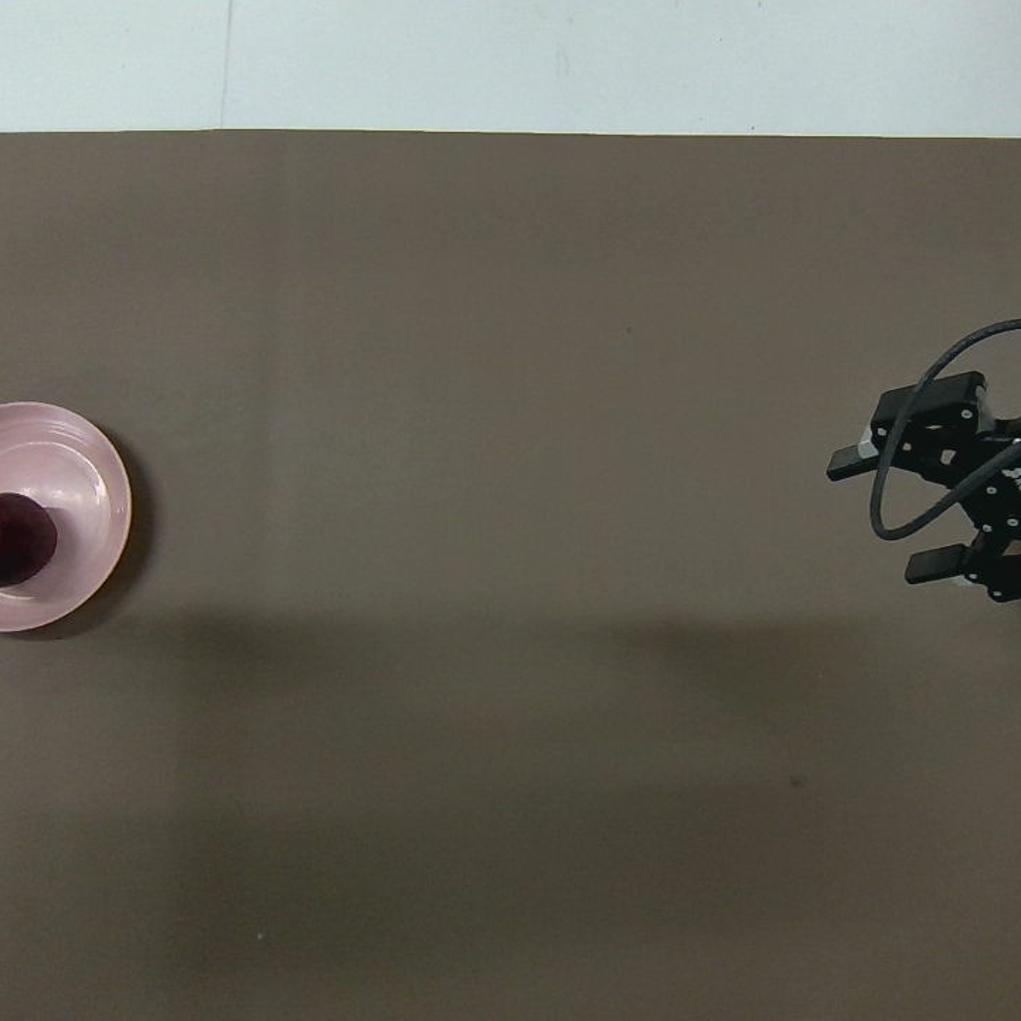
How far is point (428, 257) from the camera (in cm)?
91.6
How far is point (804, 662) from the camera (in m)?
0.861
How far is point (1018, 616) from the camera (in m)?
0.875
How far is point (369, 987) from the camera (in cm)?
82.1
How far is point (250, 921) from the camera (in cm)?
82.6
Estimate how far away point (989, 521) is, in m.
0.556
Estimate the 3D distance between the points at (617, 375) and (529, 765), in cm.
35.9
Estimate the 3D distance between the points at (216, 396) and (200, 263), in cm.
12.8
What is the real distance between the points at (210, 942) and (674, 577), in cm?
49.9
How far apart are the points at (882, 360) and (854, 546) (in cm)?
17.5
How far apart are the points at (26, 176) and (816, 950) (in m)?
1.015
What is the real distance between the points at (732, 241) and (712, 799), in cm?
51.4
